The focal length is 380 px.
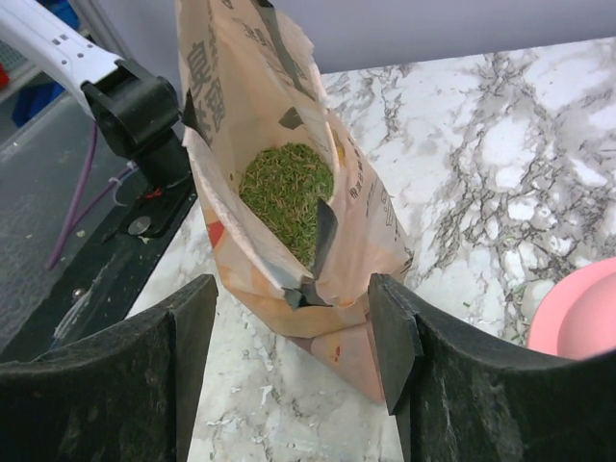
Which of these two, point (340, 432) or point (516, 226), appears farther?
point (516, 226)

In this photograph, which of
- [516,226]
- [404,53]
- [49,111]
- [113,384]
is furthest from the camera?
[49,111]

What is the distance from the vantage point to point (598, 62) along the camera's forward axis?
1.426ft

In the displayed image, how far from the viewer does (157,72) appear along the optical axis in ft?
2.40

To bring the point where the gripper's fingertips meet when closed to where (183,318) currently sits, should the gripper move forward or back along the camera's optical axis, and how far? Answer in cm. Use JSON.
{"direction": "back", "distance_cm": 4.5}

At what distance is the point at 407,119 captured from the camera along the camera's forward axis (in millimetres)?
462

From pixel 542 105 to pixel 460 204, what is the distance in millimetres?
172

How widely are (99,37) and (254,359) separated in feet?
2.17

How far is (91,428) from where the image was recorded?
5.9 cm

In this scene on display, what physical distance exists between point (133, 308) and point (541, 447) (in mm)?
395

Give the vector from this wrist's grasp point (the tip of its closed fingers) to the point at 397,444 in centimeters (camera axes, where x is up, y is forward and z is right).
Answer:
(-4.2, -4.1, 3.2)

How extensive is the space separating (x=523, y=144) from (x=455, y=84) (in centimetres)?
14.5

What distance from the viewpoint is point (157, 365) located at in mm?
85

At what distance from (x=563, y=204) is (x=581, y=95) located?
0.17m

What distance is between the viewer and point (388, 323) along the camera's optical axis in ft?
0.38

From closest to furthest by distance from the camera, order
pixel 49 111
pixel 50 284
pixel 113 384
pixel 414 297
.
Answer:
pixel 113 384, pixel 414 297, pixel 50 284, pixel 49 111

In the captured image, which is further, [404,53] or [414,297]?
[404,53]

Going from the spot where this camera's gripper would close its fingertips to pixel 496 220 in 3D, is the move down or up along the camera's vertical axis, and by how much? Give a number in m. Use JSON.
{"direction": "up", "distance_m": 0.029}

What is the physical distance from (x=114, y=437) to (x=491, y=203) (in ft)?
1.15

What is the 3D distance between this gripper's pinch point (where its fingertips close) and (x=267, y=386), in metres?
0.18

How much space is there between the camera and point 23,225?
549 millimetres

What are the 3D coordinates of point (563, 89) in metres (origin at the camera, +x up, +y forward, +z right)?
(0.160, 0.420, 0.285)

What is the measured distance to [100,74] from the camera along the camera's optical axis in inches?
15.83

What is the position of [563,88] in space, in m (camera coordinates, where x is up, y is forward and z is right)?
(0.163, 0.421, 0.285)

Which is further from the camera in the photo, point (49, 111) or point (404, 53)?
point (49, 111)

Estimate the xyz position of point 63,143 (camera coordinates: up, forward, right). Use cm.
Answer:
(16.7, 70.5, -46.5)

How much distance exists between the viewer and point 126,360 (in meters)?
0.07
